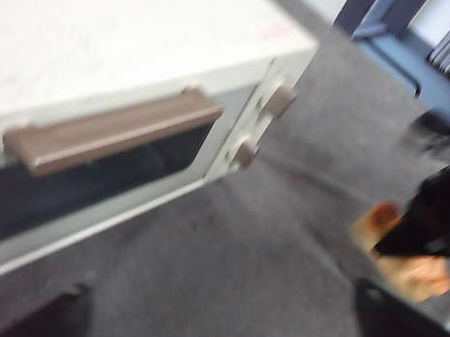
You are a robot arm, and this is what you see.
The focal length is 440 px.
**What's the forward offset of the oven at (82, 22) from the fingertips along the tool axis? Answer in inches.**
Looks like 7.2 in.

**What is the lateral distance, with direction, from the gripper tips to the handle at (111, 129)? Answer in inches.**
Something like 2.5 in to the left.

**Are my finger tips less than 30 in off from the bread at (416, 276)?**
yes

**Before approaching the oven at (82, 22), how far must I move horizontally and vertically to be lined up? Answer in inches.**
You'd go 3.5 in to the left and 2.8 in up.

